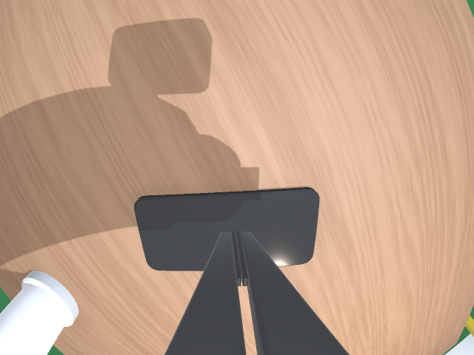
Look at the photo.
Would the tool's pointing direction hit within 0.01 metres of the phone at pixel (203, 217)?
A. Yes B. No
B

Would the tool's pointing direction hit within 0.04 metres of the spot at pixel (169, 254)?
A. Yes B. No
B

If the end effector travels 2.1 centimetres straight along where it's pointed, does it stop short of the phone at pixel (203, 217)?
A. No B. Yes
B

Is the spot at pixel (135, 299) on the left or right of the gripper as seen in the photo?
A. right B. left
B

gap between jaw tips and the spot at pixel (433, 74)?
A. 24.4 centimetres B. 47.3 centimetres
A

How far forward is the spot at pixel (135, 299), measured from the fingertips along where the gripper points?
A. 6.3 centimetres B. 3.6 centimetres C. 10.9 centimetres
A

